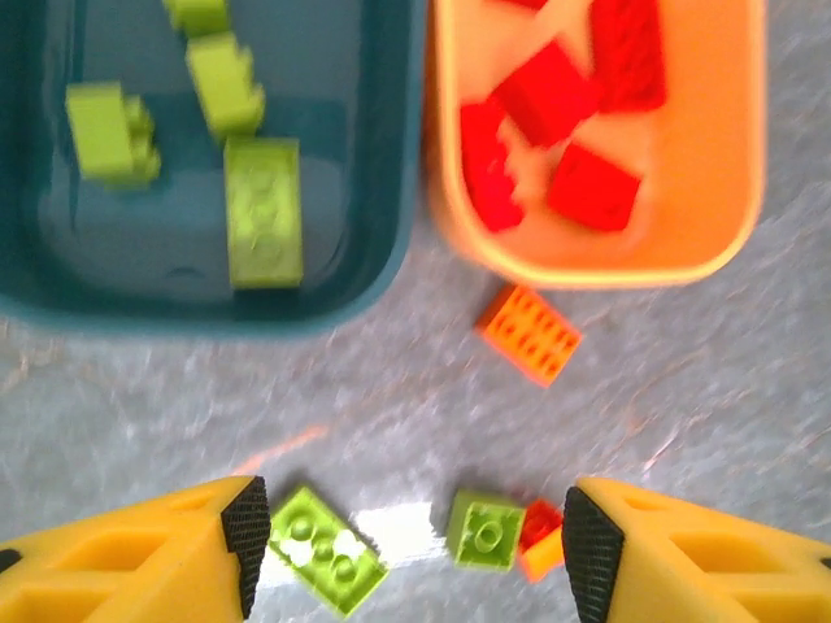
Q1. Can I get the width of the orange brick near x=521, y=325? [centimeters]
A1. About 3.5 cm.

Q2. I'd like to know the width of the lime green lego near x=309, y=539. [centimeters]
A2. 3.2 cm wide.

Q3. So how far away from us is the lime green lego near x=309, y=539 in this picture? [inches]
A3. Approximately 9.7 in.

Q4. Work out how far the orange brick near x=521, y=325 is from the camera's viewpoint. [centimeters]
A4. The camera is 26.5 cm from the orange brick near x=521, y=325.

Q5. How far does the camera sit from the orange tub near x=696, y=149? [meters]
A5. Estimated at 0.274 m.

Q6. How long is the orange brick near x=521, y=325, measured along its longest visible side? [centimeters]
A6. 5.0 cm or so.

